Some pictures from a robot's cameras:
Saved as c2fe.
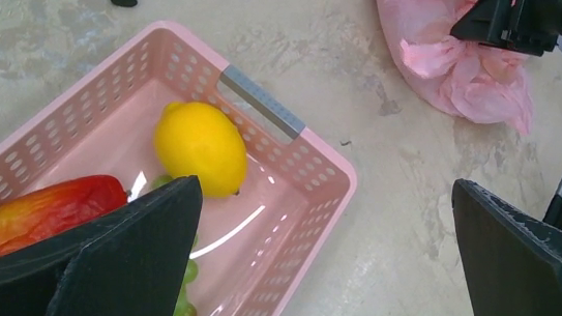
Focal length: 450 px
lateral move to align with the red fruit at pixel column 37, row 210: left: 19.8 cm
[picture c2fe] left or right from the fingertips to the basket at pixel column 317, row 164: left
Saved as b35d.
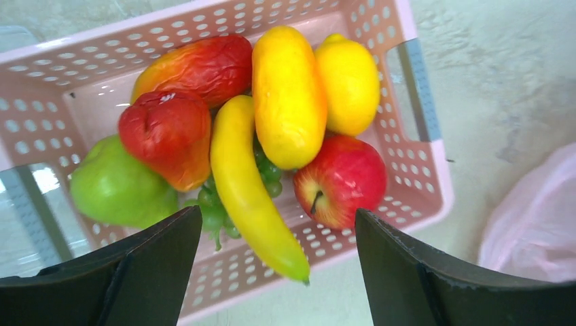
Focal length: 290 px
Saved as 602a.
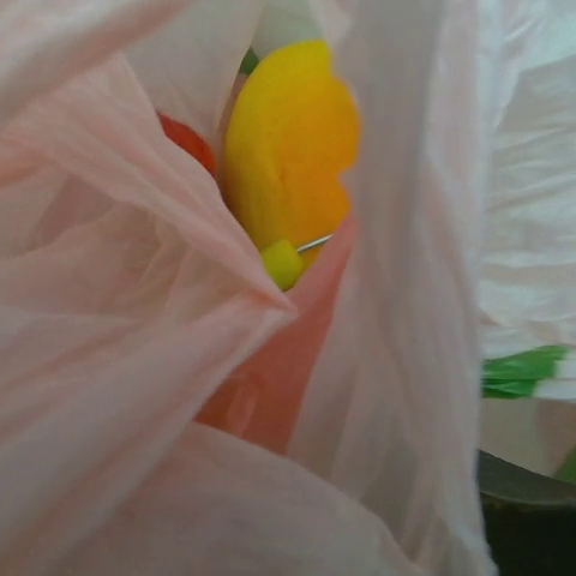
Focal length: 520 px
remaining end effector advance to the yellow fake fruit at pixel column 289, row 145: 10.3 cm
